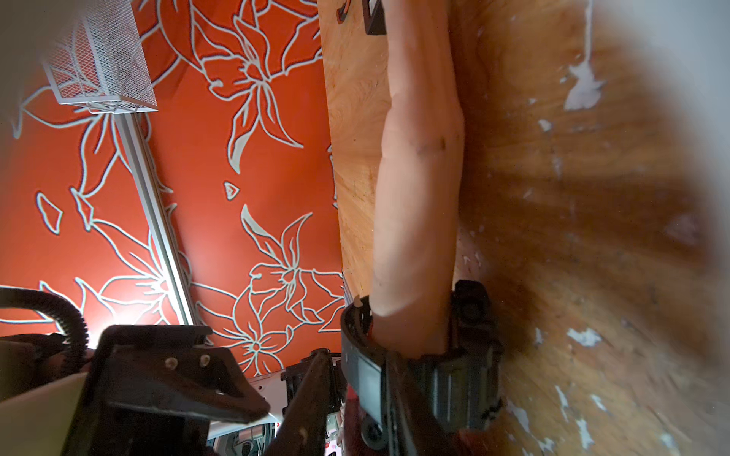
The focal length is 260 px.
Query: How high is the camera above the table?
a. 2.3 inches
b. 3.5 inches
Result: b
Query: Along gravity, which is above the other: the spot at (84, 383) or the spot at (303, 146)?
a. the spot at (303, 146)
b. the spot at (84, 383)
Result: b
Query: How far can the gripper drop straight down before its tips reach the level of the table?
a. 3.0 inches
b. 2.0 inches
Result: a
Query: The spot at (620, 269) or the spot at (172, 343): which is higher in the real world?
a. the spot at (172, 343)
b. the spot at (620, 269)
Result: a
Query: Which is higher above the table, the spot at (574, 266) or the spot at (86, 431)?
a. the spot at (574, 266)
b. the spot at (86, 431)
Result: b
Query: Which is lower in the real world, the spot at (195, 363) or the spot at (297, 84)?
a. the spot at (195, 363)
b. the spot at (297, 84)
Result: b
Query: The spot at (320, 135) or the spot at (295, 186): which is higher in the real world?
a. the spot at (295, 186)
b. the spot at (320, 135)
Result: a
